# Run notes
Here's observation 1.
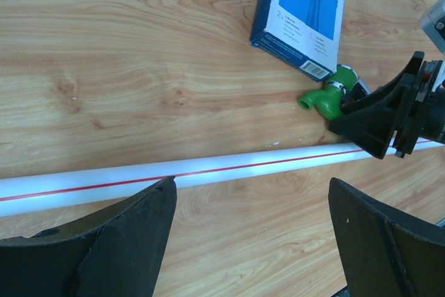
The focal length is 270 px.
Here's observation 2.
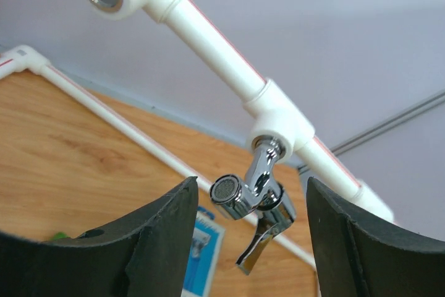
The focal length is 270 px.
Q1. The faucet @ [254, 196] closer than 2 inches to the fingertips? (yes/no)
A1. yes

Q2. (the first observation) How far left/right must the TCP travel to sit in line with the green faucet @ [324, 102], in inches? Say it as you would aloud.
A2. right: four inches

